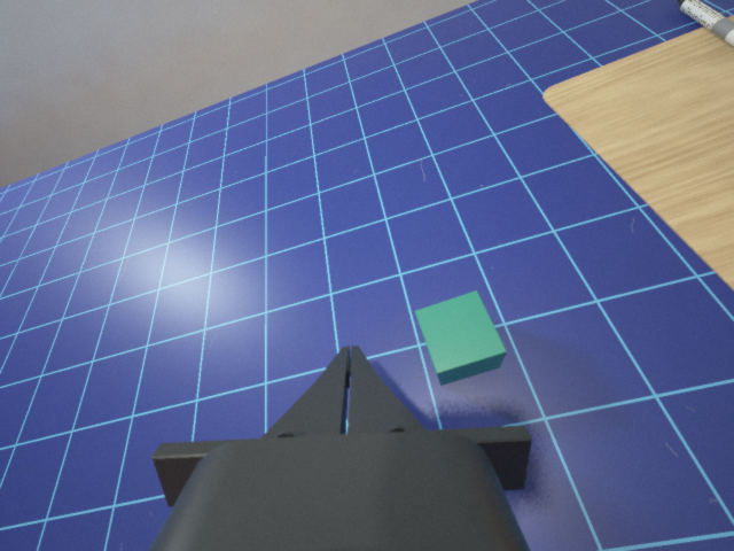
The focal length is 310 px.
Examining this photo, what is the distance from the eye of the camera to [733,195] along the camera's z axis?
0.20 meters

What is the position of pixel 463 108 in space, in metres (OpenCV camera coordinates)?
(0.095, -0.163, 0.305)

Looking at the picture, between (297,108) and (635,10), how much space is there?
36.2 centimetres

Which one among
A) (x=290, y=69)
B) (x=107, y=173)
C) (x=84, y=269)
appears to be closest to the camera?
(x=84, y=269)

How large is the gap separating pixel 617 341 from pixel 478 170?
160 mm

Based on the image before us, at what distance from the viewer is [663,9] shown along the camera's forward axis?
29.8 centimetres

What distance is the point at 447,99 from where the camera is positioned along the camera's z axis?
31.8 centimetres

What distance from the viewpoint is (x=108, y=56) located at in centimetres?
52.6

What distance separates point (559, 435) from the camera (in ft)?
0.54

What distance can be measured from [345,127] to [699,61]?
30.8 centimetres

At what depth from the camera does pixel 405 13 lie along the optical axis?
1.782 feet

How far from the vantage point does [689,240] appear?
0.19 metres

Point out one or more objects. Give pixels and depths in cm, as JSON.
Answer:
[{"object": "pen", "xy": [709, 18], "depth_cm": 26.5}, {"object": "cube", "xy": [460, 338], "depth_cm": 16.6}]

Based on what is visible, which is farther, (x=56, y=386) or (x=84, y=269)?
(x=84, y=269)

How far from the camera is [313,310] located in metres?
0.24

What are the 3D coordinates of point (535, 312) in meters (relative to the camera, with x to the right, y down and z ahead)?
(0.106, 0.024, 0.198)

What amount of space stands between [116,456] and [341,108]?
0.38m

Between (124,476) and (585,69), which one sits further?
(585,69)
